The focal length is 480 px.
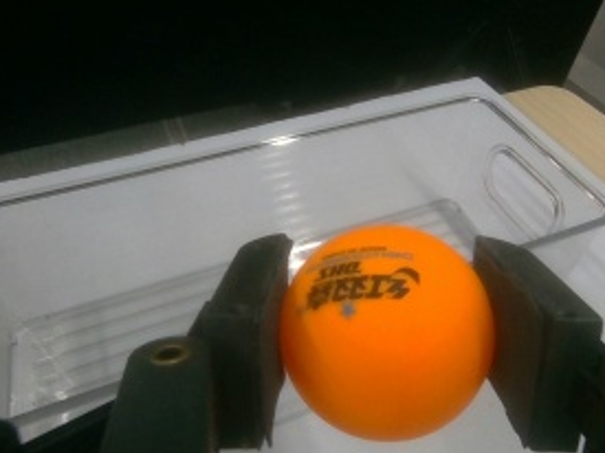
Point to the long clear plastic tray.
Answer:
(144,212)

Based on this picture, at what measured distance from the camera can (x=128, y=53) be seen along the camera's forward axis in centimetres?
116.2

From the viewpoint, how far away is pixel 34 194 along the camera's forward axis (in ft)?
0.638

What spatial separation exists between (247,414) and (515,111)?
38.0 cm

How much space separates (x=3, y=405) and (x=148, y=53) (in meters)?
1.112

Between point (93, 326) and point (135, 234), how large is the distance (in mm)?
51

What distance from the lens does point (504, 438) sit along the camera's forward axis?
19.5 cm

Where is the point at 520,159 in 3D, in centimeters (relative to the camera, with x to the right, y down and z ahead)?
(10.7, -3.3, 22.9)

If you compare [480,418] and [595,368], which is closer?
[595,368]

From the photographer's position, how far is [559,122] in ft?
1.275

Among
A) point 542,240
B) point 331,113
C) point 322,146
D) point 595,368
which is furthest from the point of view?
point 331,113

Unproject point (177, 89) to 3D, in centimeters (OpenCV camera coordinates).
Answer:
(-32.3, -35.7, 127.9)

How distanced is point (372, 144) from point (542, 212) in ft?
0.295

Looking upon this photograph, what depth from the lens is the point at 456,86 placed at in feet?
1.280

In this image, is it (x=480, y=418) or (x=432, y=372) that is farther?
(x=480, y=418)

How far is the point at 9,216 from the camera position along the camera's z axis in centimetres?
19.8

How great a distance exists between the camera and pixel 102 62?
1158 millimetres

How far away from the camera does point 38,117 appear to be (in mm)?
1214
